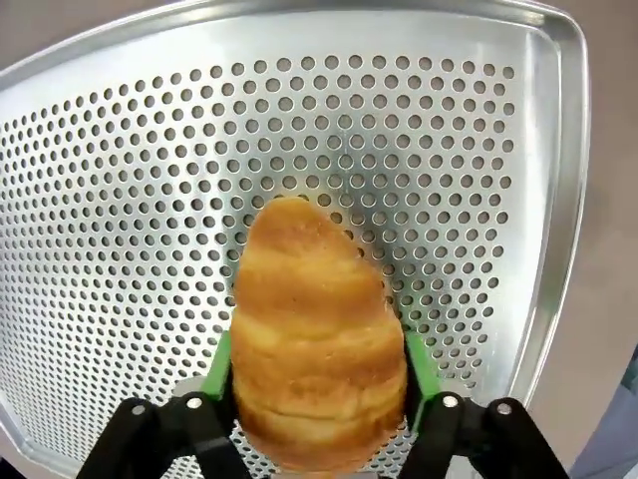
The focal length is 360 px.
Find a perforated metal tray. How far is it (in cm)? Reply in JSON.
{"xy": [429, 120], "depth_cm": 11.9}
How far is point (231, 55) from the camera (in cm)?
11.4
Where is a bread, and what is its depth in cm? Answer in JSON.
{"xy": [317, 358], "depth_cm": 9.7}
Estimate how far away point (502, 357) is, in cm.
15.1
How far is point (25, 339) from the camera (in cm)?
17.2
